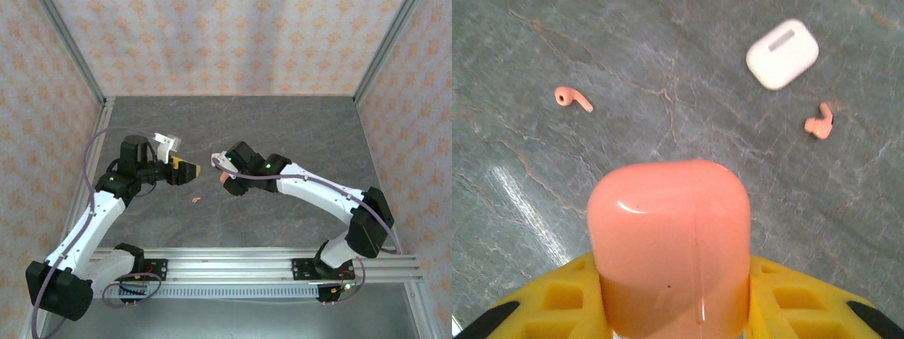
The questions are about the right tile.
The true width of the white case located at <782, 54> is 2.3 inches.
